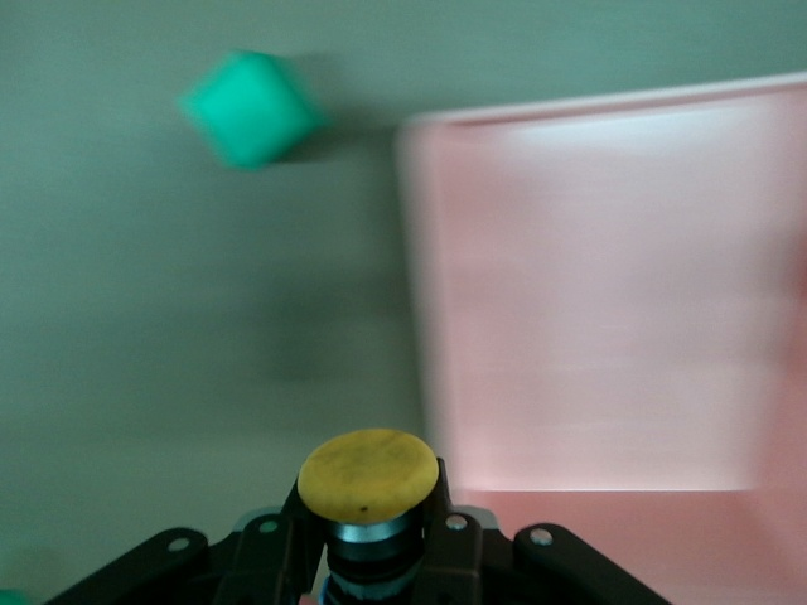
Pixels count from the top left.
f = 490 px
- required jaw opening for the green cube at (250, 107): 6 centimetres
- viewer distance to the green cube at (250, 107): 27 centimetres
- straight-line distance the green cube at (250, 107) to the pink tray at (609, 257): 24 centimetres
